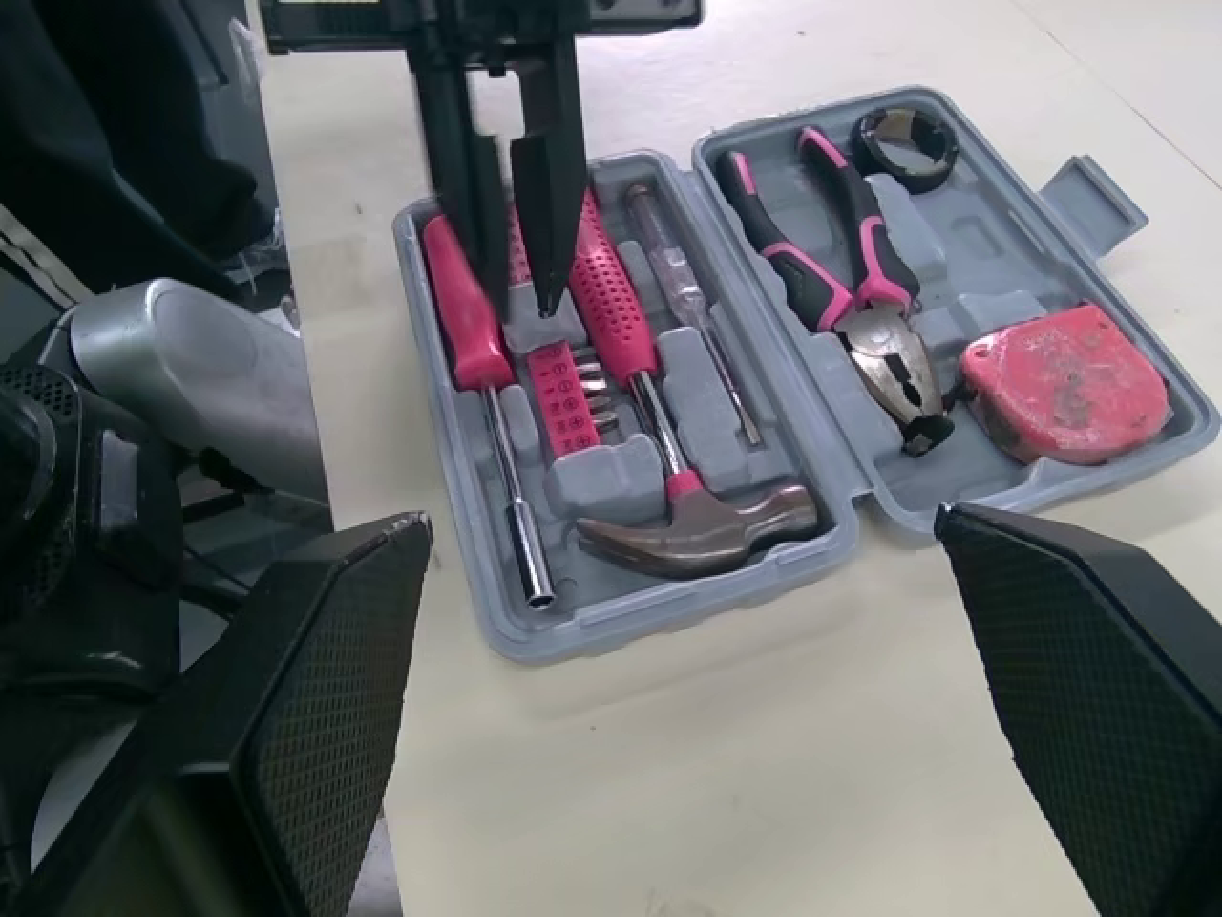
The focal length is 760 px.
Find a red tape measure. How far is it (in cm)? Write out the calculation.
Pixel: (1060, 383)
Endpoints: (981, 424), (1144, 357)
Size in pixels = sqrt((1144 - 981)**2 + (424 - 357)**2) = 176 px
True size ~ 6.0 cm
Distance = focal length * true size / size in pixels = 760 * 6.0 / 176 = 25.9 cm
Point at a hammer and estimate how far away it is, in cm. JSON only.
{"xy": [703, 528], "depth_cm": 23.6}
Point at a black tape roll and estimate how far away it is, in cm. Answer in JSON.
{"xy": [902, 140], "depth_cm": 34.0}
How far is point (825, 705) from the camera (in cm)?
22.6
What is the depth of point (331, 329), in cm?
30.7
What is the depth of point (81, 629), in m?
0.28
